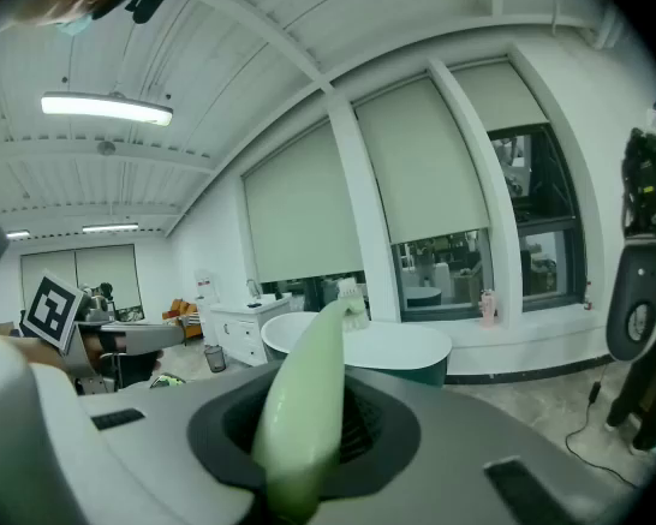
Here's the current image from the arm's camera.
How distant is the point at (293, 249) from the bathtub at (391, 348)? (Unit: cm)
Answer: 136.0 cm
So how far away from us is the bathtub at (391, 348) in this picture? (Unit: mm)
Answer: 1251 mm
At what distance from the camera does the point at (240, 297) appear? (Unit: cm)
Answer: 232.9 cm
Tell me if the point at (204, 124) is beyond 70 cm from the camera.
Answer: yes
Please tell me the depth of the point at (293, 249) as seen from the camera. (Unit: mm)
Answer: 1958 mm
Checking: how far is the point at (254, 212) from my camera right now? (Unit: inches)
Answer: 88.8 in
